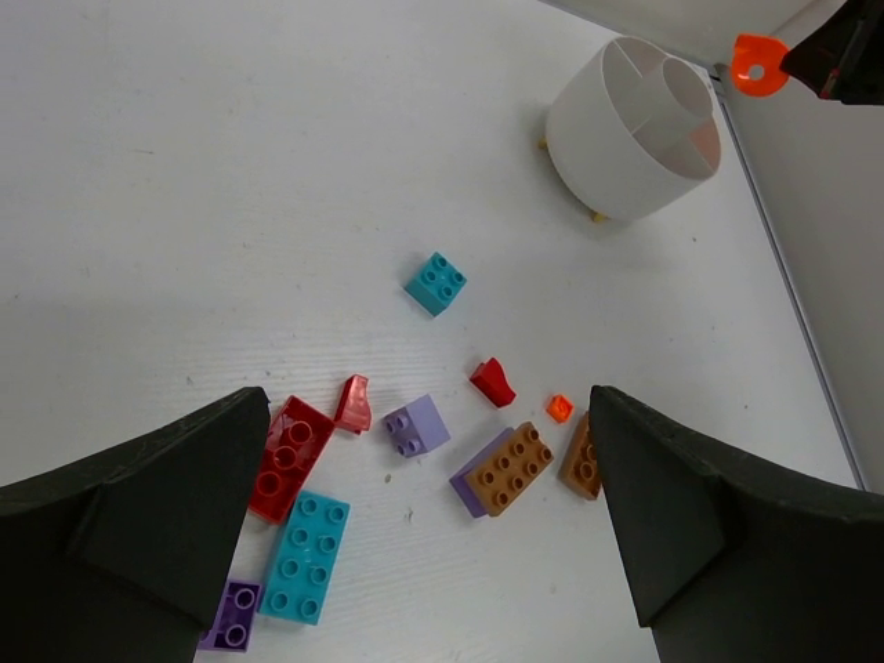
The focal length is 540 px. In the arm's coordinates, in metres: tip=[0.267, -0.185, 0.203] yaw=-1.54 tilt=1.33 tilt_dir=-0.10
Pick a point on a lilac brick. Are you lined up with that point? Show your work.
Lilac brick: at (416, 427)
Spot straight below the gripper: (279, 484)
Error right in the image ≈ 0.074 m
Error up in the image ≈ 0.037 m
Image right, in the arm's axes = (cos(yaw), sin(yaw)) = (cos(-1.54), sin(-1.54)) = (0.031, -1.000)
Image up, in the arm's axes = (-sin(yaw), cos(yaw)) = (1.000, 0.031)
Move = error right · image right + error up · image up = 0.074 · (0.031, -1.000) + 0.037 · (1.000, 0.031) = (0.039, -0.073) m
Target = tip + move = (0.267, -0.185) + (0.039, -0.073) = (0.306, -0.258) m
Length of the move = √(0.039² + (-0.073)²) = 0.083 m
Lined up (within 0.02 m)? 0.083 ≥ 0.02, so no
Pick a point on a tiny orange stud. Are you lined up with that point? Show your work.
Tiny orange stud: at (560, 408)
Spot straight below the gripper: (279, 484)
Error right in the image ≈ 0.209 m
Error up in the image ≈ 0.074 m
Image right, in the arm's axes = (cos(yaw), sin(yaw)) = (cos(-1.54), sin(-1.54)) = (0.031, -1.000)
Image up, in the arm's axes = (-sin(yaw), cos(yaw)) = (1.000, 0.031)
Move = error right · image right + error up · image up = 0.209 · (0.031, -1.000) + 0.074 · (1.000, 0.031) = (0.080, -0.207) m
Target = tip + move = (0.267, -0.185) + (0.080, -0.207) = (0.347, -0.392) m
Length of the move = √(0.080² + (-0.207)²) = 0.222 m
Lined up (within 0.02 m)? 0.222 ≥ 0.02, so no
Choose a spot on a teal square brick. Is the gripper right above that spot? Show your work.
Teal square brick: at (437, 283)
Spot straight below the gripper: (279, 484)
Error right in the image ≈ 0.093 m
Error up in the image ≈ 0.145 m
Image right, in the arm's axes = (cos(yaw), sin(yaw)) = (cos(-1.54), sin(-1.54)) = (0.031, -1.000)
Image up, in the arm's axes = (-sin(yaw), cos(yaw)) = (1.000, 0.031)
Move = error right · image right + error up · image up = 0.093 · (0.031, -1.000) + 0.145 · (1.000, 0.031) = (0.148, -0.089) m
Target = tip + move = (0.267, -0.185) + (0.148, -0.089) = (0.415, -0.274) m
Length of the move = √(0.148² + (-0.089)²) = 0.173 m
Lined up (within 0.02 m)? 0.173 ≥ 0.02, so no
